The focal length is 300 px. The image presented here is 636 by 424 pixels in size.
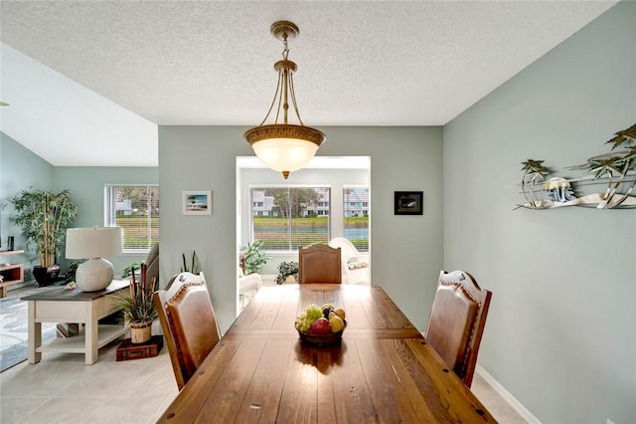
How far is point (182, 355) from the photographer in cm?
146

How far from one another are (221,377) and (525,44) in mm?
2425

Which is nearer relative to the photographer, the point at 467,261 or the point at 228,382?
the point at 228,382

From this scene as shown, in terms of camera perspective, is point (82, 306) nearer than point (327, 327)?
No

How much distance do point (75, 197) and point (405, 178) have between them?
7014 mm

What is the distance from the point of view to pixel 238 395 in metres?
1.09

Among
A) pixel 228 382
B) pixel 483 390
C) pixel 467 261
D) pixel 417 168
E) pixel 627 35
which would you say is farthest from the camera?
pixel 417 168

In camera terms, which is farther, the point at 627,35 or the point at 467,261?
the point at 467,261

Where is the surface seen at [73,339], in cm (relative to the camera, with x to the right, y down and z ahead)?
(-249, 130, 308)

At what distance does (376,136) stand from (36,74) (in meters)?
4.54

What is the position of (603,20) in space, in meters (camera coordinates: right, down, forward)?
(1.47, -0.99, 1.56)

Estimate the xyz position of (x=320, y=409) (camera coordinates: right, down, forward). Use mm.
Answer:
(8, 653, 1002)

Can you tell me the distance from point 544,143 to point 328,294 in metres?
1.88

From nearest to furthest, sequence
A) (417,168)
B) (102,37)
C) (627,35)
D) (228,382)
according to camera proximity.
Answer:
(228,382) < (627,35) < (102,37) < (417,168)

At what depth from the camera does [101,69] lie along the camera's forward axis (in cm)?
214

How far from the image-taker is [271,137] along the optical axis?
160 centimetres

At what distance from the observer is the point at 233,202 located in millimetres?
3578

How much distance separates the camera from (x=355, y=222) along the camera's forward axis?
6816 millimetres

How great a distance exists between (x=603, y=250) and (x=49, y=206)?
8.22 m

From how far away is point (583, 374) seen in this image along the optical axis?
1.68 metres

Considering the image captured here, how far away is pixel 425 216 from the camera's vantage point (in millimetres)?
3611

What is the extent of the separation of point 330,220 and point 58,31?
550cm

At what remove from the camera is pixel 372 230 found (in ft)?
11.8
